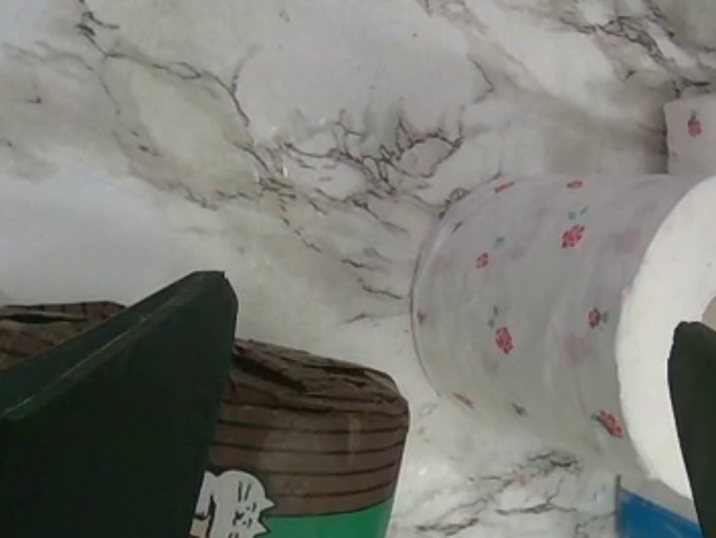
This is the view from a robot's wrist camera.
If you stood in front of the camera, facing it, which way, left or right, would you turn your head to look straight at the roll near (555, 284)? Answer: Left
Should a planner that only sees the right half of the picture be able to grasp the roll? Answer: Yes
